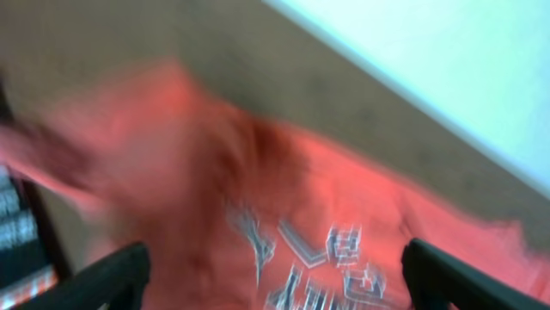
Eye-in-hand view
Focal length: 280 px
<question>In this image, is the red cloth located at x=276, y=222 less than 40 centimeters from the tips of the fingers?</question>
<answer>Yes</answer>
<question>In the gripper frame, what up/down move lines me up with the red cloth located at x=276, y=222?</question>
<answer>Down: 10.4 centimeters</answer>
